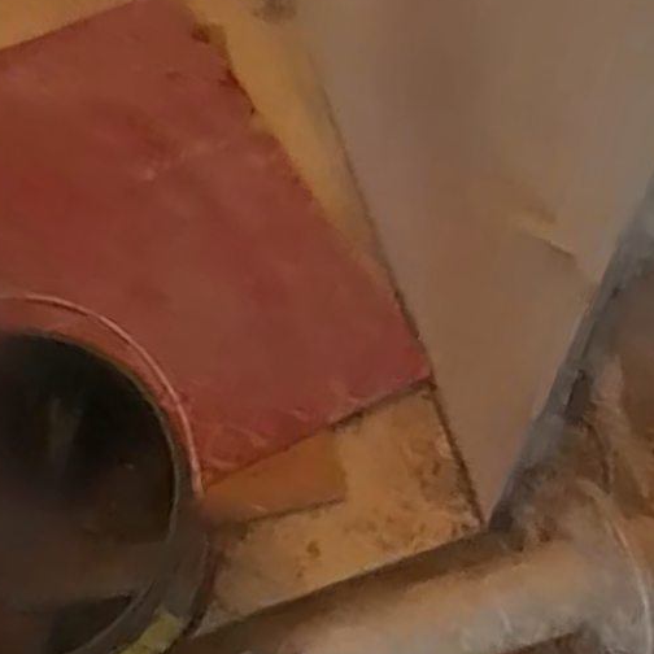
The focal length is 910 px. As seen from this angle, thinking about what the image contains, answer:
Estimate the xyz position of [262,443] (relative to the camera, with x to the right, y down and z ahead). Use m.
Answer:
(-0.047, 0.085, 0.664)

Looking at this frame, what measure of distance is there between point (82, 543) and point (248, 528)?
15.3cm

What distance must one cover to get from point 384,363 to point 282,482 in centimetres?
12.1

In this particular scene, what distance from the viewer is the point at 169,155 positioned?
80.2cm

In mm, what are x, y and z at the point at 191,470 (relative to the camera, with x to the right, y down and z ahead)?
(-70, 74, 463)

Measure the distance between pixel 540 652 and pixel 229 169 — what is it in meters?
0.47

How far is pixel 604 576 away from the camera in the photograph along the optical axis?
326 millimetres

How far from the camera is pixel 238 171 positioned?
2.626 ft

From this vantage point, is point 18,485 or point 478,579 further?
point 18,485

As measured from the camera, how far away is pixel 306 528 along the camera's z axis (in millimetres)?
637

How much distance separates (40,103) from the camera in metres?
0.83

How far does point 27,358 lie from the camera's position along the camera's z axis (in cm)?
55.3

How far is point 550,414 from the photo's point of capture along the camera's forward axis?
1.662 feet

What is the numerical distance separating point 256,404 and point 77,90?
361 millimetres

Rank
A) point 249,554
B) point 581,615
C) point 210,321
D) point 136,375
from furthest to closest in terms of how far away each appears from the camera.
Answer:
point 210,321 → point 249,554 → point 136,375 → point 581,615

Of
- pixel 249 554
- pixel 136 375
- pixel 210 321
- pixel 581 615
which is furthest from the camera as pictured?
pixel 210 321

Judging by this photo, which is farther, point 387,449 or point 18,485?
point 387,449

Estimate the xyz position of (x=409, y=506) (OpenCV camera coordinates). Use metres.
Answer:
(0.059, 0.129, 0.651)

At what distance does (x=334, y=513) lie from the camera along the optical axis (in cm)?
64.2

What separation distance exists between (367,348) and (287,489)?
0.422ft

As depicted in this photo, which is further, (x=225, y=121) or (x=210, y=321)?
(x=225, y=121)

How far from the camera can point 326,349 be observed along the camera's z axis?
0.70 metres

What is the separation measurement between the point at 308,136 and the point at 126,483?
15.20 inches
